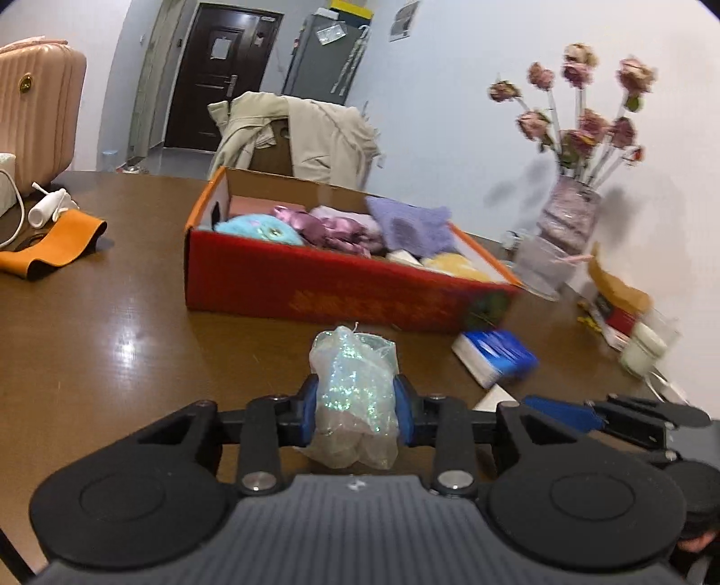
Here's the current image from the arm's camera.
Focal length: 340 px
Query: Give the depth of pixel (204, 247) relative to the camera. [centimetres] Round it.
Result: That's 22 centimetres.
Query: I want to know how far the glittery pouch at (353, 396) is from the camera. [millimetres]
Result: Roughly 134 millimetres from the viewpoint.
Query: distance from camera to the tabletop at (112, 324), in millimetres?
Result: It's 203 millimetres away.
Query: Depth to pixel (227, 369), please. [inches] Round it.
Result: 8 inches or so.
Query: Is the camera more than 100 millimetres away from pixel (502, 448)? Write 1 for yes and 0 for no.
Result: 0
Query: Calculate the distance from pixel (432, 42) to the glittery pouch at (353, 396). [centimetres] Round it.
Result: I'd say 194 centimetres.
